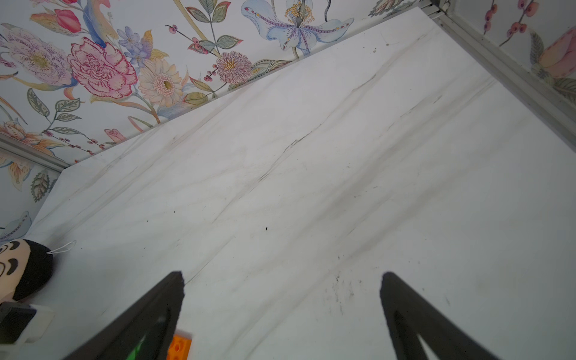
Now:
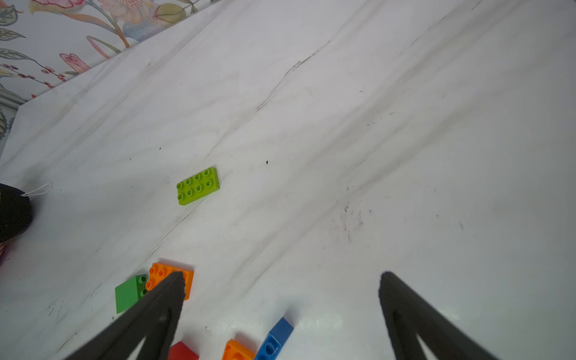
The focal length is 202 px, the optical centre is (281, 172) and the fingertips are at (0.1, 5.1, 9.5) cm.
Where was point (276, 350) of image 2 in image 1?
out of view
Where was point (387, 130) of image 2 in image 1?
[372, 202]
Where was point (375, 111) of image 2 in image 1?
[360, 185]
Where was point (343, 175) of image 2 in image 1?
[335, 244]
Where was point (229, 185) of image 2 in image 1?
[231, 249]
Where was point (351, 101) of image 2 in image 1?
[339, 175]
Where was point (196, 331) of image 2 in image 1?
out of view
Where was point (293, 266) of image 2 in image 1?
[287, 339]
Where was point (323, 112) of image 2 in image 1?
[316, 183]
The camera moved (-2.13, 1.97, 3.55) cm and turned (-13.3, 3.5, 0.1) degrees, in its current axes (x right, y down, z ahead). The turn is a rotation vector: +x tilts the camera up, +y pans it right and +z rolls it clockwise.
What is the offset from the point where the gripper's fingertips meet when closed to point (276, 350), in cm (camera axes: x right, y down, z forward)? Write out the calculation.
In image 1: out of view, so can't triangulate
Estimated depth ≈ 17.5 cm
Right of the camera ≈ -0.5 cm
Down from the camera ≈ 14.4 cm
Offset = (right, down, depth) − fingertips = (-0.5, 14.4, 17.5) − (0.1, 5.1, 9.5) = (-0.6, 9.3, 8.0) cm
Between the fingers? no
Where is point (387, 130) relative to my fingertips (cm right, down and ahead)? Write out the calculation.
In image 1: (372, 202)
Lens distortion: small
Without the rotation = (372, 202) rotated by (13.3, -3.5, -0.1) degrees = (357, 155)
Parallax in x = 357 − 387 = -30 px
Pixels from centre = 357 − 281 = 76 px
Depth = (focal length × move right − pixels from centre × move ahead) / parallax = (202 × (-2.13) − 76 × 3.55) / (-30) = (-430.26 − 269.8) / (-30) = -700.06 / (-30) = 23.3 cm
Right of the camera ≈ 12.3 cm
Down from the camera ≈ -4.6 cm
Offset = (right, down, depth) − fingertips = (12.3, -4.6, 23.3) − (0.1, 5.1, 9.5) = (12.2, -9.7, 13.8) cm
Between the fingers? no
